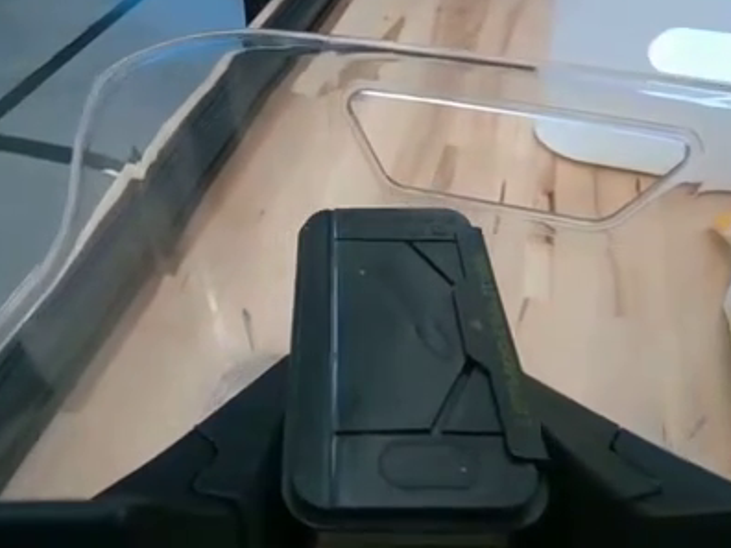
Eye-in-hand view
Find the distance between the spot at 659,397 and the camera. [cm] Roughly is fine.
19 cm
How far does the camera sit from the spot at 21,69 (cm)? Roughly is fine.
200 cm
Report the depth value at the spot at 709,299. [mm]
223 mm
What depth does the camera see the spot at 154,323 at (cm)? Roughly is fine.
21 cm
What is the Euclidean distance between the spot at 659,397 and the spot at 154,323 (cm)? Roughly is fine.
17 cm
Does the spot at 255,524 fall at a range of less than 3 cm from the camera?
no
